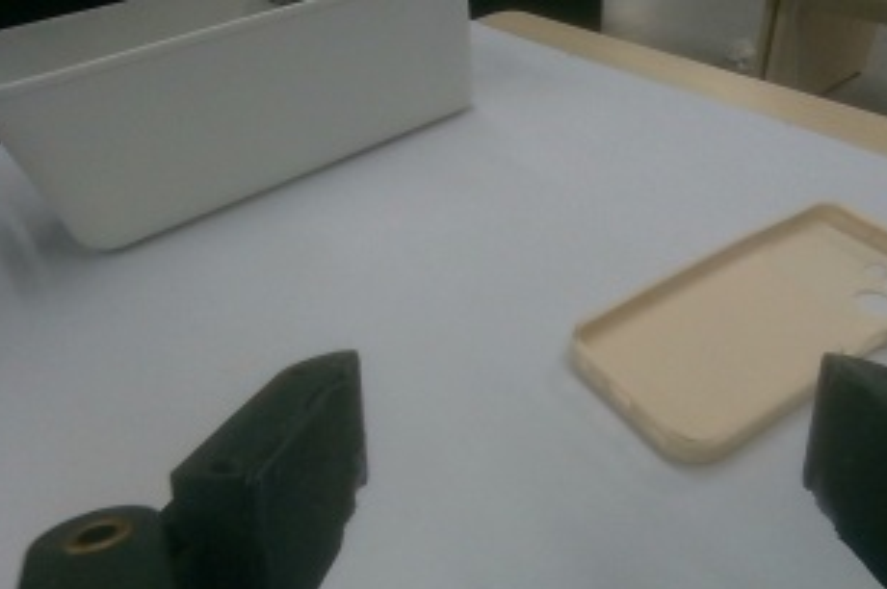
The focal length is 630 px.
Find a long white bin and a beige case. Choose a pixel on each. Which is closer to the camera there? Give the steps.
Long white bin: at (160, 105), depth ≈ 31.5 cm
Beige case: at (700, 353), depth ≈ 26.0 cm
Comparison: 26.0 < 31.5
Answer: beige case
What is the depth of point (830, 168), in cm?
36.1
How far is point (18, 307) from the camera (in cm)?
31.4
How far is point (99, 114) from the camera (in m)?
0.301
